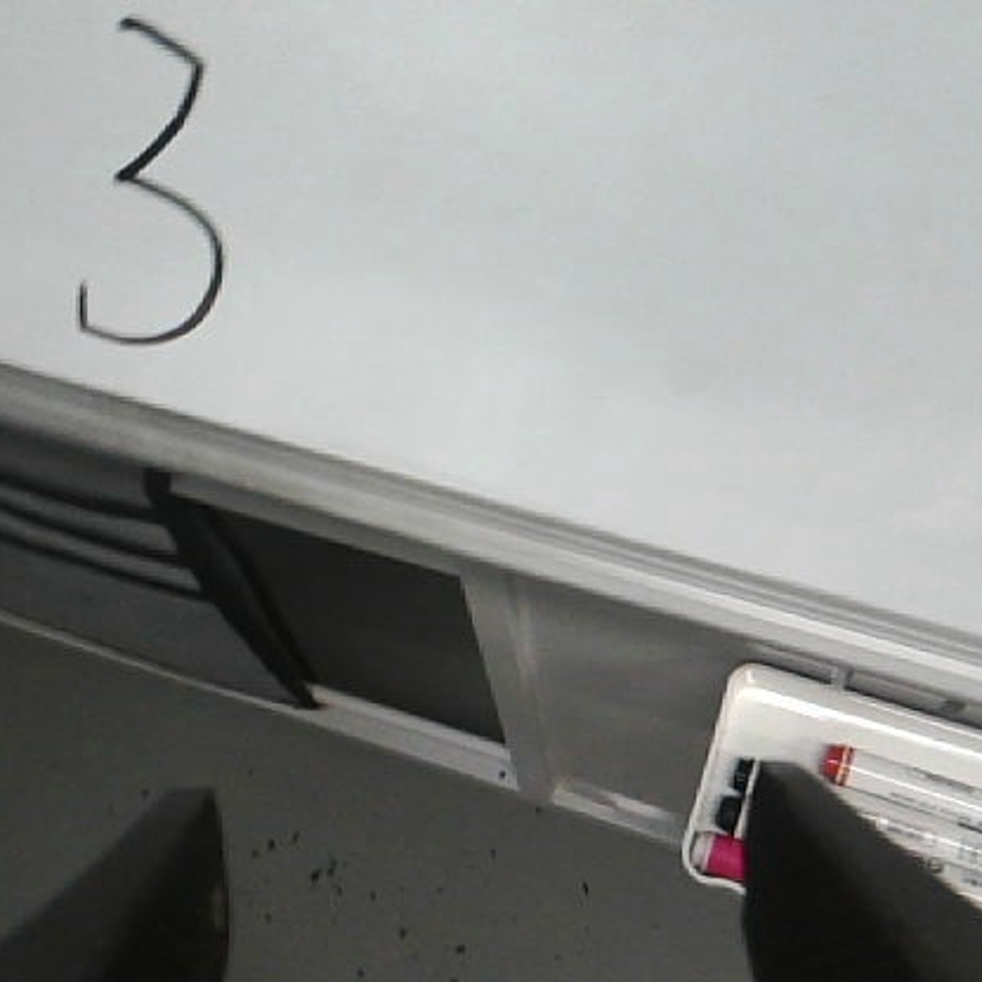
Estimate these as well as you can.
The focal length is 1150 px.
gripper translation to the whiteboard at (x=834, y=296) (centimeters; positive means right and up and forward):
(8.1, 3.0, 17.0)
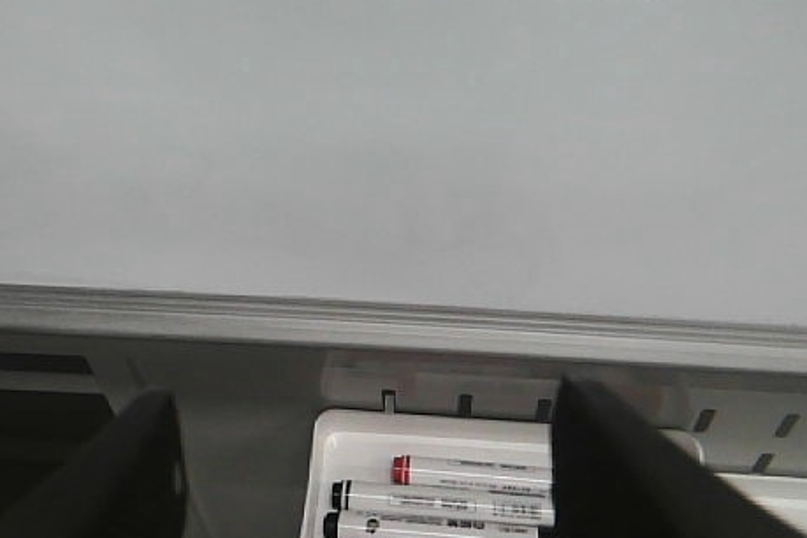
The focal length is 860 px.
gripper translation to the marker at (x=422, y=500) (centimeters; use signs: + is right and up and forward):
(3.0, -21.6, 25.2)
